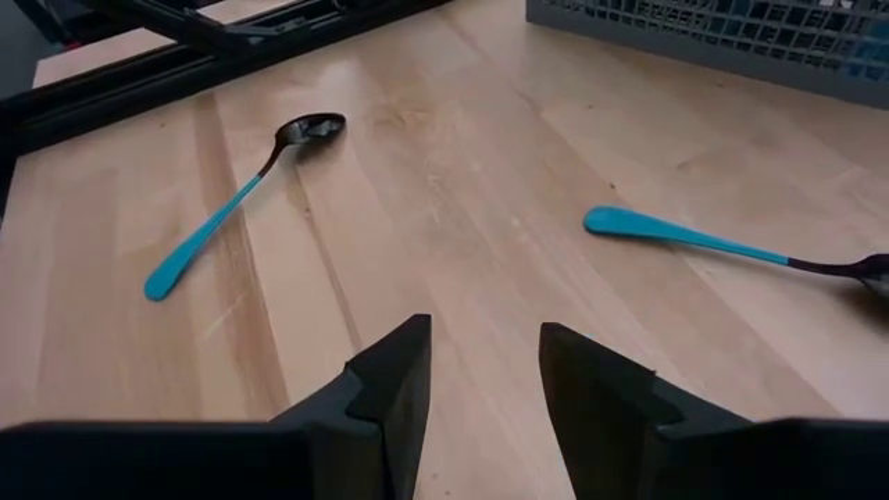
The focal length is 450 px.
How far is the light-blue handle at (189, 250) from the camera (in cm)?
30.3
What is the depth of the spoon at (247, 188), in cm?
33.0
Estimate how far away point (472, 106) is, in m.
0.366
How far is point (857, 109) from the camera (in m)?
0.310
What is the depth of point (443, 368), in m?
0.240
